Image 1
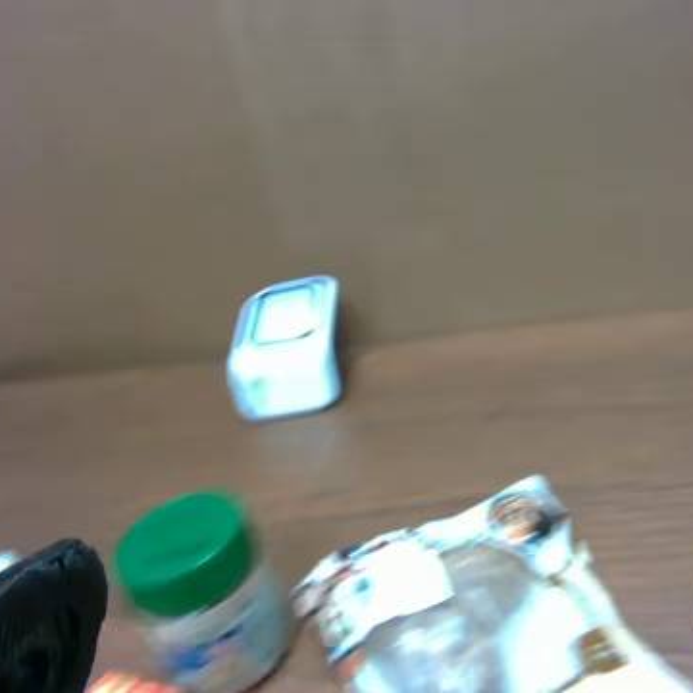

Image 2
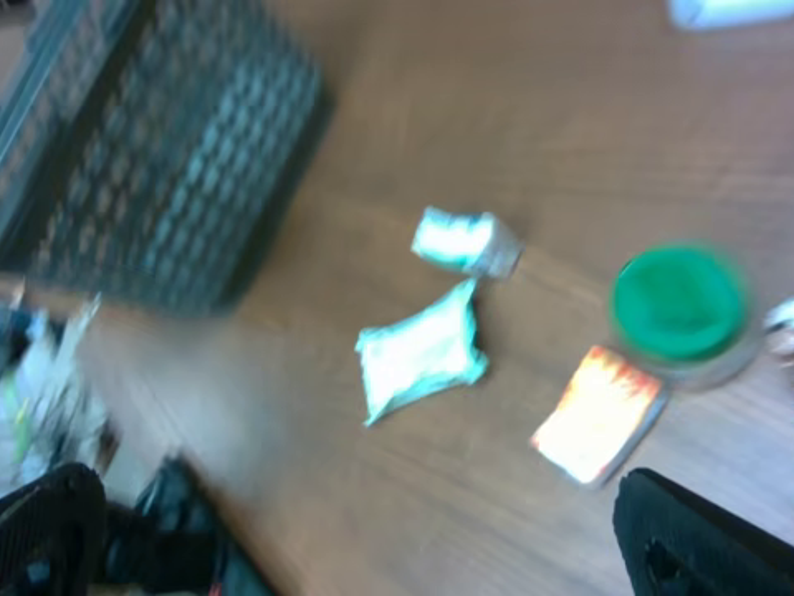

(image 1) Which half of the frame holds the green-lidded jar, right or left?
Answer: Left.
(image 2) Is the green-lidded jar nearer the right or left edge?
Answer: Right.
